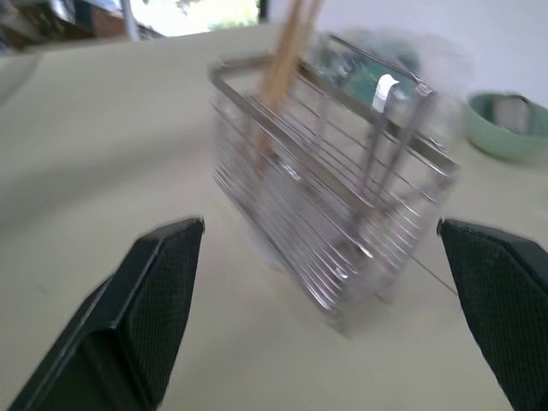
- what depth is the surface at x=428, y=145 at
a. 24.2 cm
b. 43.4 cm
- a.
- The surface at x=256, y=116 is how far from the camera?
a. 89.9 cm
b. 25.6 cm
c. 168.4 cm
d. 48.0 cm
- b.
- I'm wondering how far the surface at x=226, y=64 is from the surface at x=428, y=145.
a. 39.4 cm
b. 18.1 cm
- b.
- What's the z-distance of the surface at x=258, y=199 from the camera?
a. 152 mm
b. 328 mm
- b.
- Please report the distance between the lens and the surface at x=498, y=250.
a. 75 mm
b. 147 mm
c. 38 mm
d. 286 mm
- a.
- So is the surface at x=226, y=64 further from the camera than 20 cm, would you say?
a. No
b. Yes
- b.
